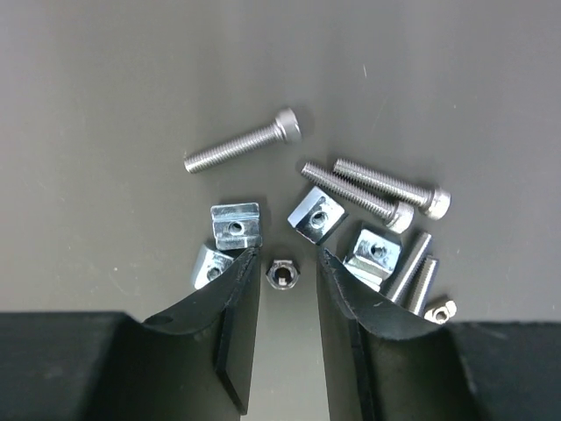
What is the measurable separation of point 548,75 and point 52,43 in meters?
0.19

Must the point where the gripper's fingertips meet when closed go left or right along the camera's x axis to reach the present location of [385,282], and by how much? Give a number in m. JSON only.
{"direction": "right", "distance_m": 0.044}

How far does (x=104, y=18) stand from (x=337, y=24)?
0.291 feet

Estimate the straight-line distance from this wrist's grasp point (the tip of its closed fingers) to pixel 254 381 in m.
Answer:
0.07

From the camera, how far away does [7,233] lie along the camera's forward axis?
0.15 m

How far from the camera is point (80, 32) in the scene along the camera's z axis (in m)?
0.13

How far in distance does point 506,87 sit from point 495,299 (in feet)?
0.30

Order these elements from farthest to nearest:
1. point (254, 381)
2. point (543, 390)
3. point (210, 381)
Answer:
point (254, 381) > point (210, 381) > point (543, 390)

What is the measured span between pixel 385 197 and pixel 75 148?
13.0 cm

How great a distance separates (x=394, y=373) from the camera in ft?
0.15

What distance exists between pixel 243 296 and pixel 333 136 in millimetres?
77

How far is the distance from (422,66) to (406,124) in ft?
0.07

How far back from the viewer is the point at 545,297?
0.510 feet

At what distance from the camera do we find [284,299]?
6.14 inches

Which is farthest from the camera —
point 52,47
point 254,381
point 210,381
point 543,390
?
point 254,381

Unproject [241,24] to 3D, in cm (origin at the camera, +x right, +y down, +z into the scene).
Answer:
(-1.7, -7.1, 12.9)

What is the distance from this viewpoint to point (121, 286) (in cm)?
15.5

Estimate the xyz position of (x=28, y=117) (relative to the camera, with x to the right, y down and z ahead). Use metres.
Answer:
(-0.104, -0.038, 0.138)

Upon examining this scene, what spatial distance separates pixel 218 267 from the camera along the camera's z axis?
0.482 ft

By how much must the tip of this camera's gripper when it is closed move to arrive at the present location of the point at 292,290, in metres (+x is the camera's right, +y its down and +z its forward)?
(0.002, 0.017, 0.006)

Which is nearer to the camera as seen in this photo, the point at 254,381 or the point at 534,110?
the point at 534,110

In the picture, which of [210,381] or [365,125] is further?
[365,125]

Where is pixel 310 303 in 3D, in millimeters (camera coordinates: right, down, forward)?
(12, 42, 156)

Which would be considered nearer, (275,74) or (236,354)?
(236,354)

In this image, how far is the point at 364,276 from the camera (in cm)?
14.7

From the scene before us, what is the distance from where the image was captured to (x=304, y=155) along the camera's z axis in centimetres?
14.0

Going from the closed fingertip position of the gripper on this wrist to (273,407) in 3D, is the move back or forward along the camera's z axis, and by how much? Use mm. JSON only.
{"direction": "forward", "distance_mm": 21}
